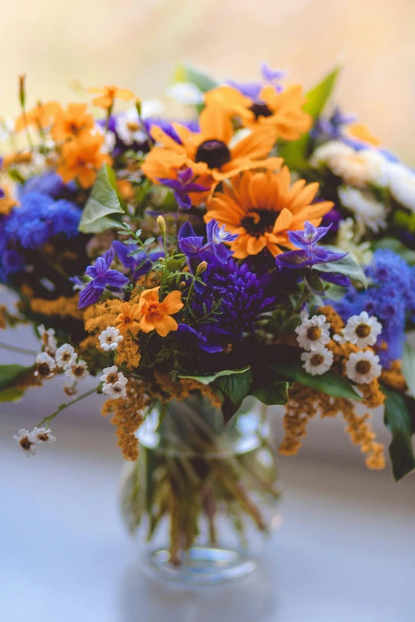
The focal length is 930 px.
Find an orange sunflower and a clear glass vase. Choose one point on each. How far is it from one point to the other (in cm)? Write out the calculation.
Orange sunflower: pixel (208, 151), depth ~ 55.6 cm
Clear glass vase: pixel (202, 492), depth ~ 68.0 cm
Difference across the image ~ 22.8 cm
Depth difference = 68.0 - 55.6 = 12.4 cm
Straight-line distance = sqrt(difference across the image**2 + depth difference**2) = sqrt(22.8**2 + 12.4**2) = 26.0 cm
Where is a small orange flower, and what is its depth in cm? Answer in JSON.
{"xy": [265, 210], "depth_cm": 54.7}
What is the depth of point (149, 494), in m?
0.690
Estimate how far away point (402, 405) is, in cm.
57.0
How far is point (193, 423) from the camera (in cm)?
67.5
